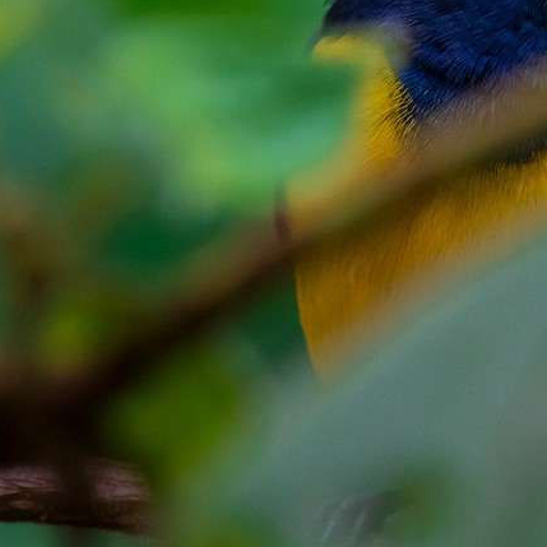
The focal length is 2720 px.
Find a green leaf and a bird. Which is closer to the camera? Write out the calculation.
Green leaf: at (228, 102), depth ≈ 15.4 cm
Bird: at (460, 38), depth ≈ 19.8 cm
Compare the depths: 15.4 < 19.8
Answer: green leaf
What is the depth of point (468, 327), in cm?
15.1
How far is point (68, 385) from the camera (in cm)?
16.2
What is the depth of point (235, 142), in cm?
15.3
